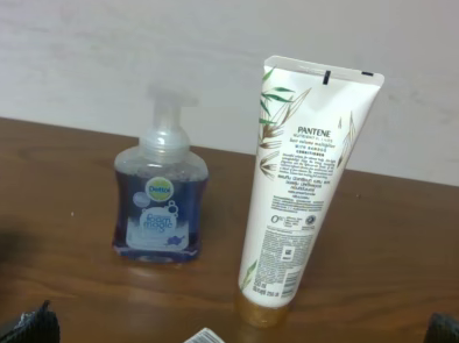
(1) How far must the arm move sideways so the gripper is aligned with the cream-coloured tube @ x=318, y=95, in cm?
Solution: right by 4.8cm
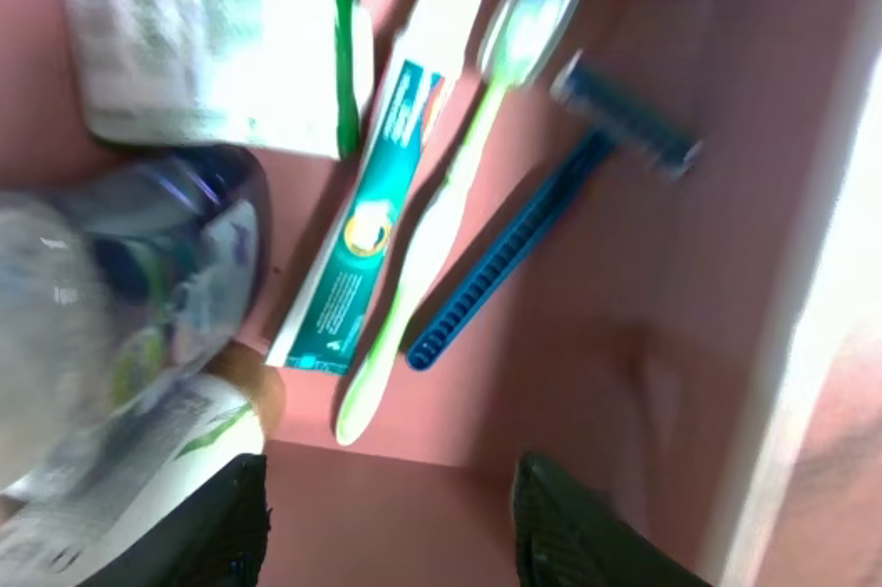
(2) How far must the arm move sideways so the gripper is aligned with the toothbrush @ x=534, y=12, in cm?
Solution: right by 4.6cm
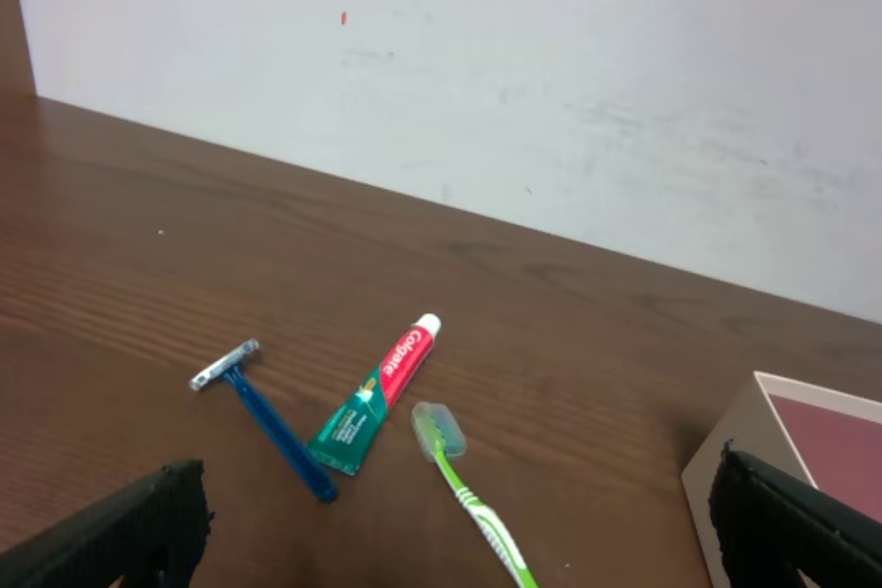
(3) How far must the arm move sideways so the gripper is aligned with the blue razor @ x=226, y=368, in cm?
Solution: left by 13.6cm
